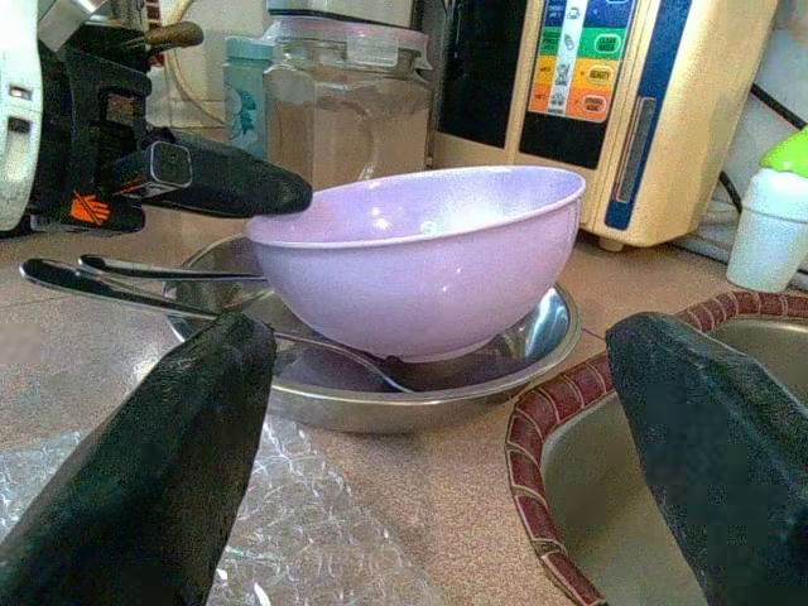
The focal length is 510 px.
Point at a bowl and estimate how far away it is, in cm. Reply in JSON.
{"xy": [417, 265], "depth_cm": 16.4}
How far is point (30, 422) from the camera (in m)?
0.185
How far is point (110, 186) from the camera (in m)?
0.173
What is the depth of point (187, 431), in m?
0.062
